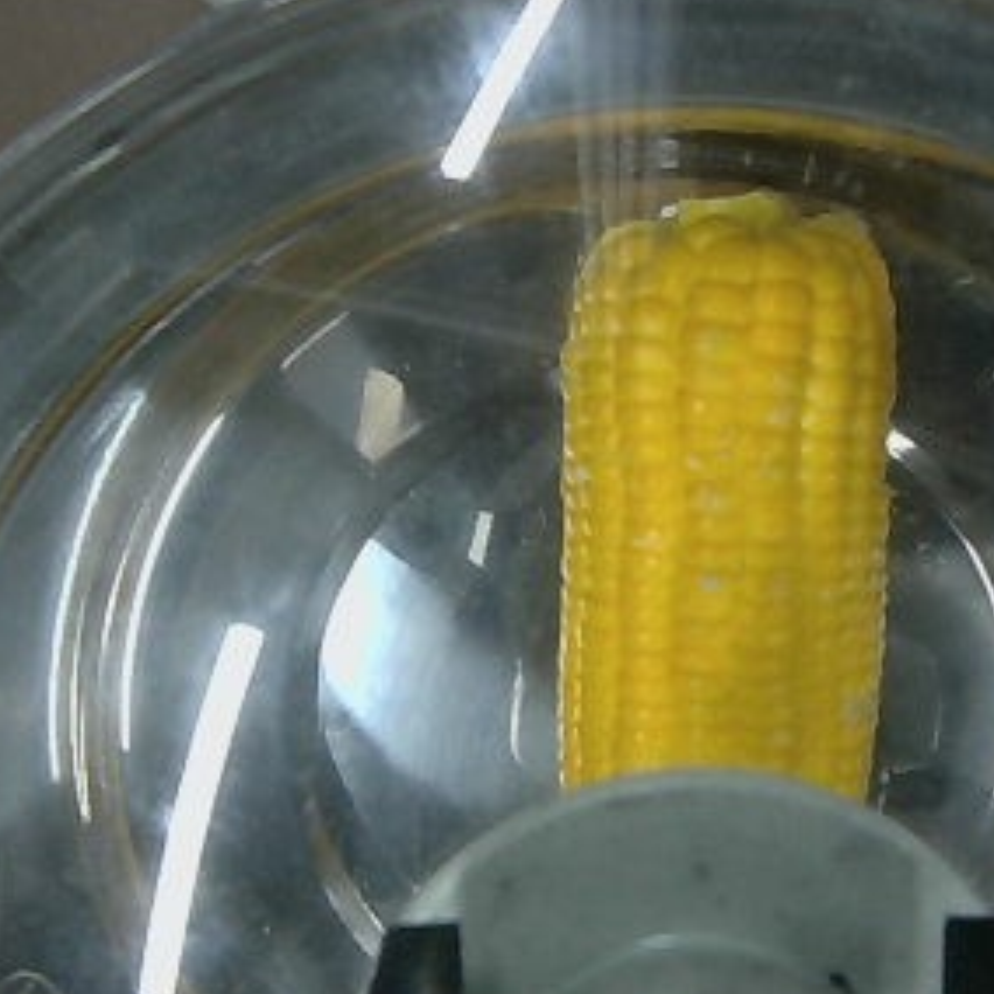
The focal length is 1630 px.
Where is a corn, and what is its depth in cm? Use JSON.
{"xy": [729, 362], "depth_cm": 22.4}
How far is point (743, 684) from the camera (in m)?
0.229
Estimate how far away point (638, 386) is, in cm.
22.8
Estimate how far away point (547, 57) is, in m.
0.193
